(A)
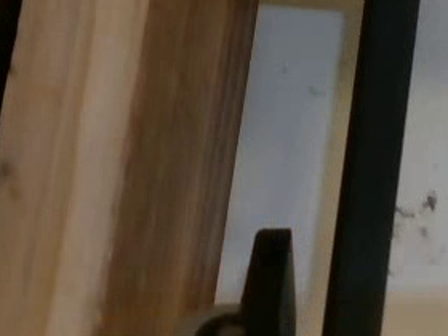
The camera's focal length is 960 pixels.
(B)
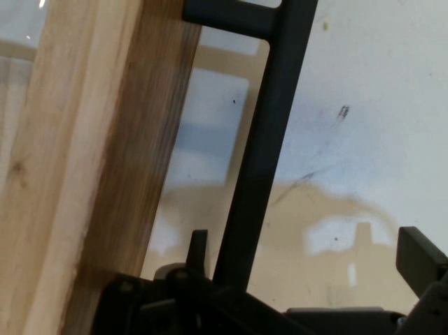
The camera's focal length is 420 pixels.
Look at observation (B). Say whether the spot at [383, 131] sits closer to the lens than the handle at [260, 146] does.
No.

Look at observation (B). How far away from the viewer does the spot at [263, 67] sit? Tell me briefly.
It's 25.2 centimetres away.

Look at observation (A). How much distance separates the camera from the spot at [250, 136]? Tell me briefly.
Roughly 33.1 centimetres.

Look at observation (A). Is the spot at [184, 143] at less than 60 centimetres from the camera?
Yes.

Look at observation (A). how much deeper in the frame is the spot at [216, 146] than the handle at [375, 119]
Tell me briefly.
4.6 centimetres behind.

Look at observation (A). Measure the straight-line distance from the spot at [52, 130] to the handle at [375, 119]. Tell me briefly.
Somewhere around 8.2 centimetres.

